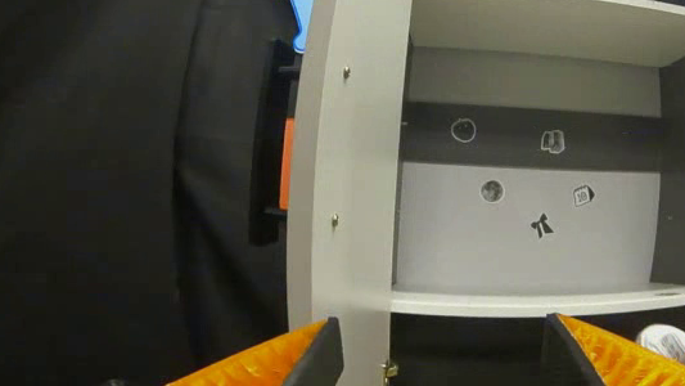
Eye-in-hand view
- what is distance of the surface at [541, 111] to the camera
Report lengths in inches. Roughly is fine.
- 25 inches, roughly.
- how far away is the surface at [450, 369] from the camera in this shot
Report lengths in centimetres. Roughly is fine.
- About 62 centimetres from the camera.
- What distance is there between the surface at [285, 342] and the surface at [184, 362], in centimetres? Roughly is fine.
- That's roughly 92 centimetres.
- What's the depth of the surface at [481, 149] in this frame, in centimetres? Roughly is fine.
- The surface at [481, 149] sits about 67 centimetres away.
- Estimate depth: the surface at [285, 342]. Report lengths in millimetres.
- Somewhere near 141 millimetres.
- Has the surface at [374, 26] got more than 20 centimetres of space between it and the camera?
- Yes.
